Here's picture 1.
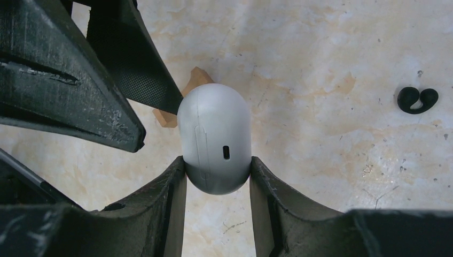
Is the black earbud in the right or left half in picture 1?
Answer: right
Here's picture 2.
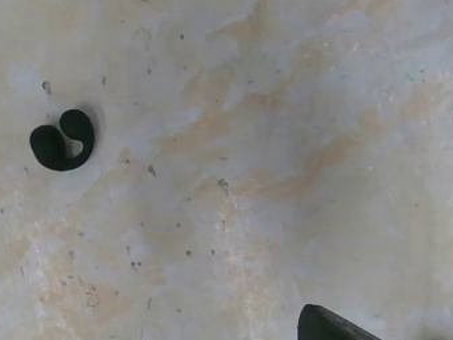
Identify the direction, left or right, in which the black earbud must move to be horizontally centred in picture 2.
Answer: right
